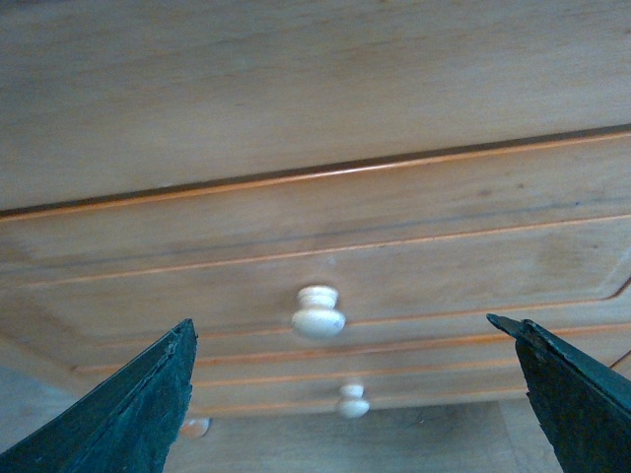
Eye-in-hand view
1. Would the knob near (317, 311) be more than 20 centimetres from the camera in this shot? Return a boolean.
False
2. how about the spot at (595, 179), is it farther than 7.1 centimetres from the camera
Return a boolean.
True
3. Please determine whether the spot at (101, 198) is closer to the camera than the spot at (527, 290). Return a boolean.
True
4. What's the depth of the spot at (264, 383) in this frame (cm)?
28.9 centimetres
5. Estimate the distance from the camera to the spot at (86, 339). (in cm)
21.6 centimetres
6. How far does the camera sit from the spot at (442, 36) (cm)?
8.6 centimetres
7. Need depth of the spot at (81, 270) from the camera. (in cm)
16.0 centimetres
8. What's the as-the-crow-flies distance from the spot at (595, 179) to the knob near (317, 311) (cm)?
11.3 centimetres
